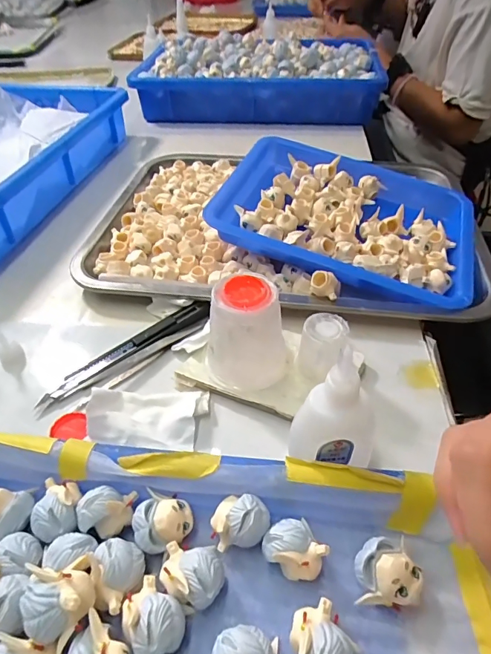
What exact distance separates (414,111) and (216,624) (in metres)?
0.93

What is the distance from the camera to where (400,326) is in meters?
0.33

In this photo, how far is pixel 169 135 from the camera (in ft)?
2.01

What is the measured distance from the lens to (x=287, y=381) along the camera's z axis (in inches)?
11.16

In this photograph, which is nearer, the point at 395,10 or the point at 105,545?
the point at 105,545

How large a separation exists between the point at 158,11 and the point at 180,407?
1595 mm

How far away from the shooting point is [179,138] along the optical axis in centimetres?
61.3

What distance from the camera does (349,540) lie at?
214mm

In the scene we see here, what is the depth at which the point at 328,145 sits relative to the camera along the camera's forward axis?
0.63 meters

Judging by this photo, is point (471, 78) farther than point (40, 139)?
Yes

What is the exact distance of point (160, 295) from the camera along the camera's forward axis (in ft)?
1.11

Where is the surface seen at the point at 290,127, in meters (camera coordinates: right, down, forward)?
(0.066, -0.294, 0.631)

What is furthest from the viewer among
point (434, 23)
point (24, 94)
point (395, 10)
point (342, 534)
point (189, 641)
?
point (395, 10)

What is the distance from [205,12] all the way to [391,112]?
57.7 cm

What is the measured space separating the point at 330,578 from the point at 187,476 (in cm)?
8.4

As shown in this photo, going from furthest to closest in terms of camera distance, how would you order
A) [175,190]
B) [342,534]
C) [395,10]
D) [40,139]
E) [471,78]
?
[395,10] → [471,78] → [40,139] → [175,190] → [342,534]

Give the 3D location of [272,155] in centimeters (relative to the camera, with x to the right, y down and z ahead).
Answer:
(2.8, -17.6, 43.9)

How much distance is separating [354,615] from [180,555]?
0.08 meters

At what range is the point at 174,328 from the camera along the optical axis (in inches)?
12.67

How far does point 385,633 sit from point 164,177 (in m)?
0.45

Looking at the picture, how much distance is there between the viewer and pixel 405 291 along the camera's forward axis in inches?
12.61

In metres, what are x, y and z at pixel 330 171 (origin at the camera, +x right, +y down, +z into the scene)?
(0.083, -0.154, 0.422)

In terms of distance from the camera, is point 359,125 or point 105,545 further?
point 359,125
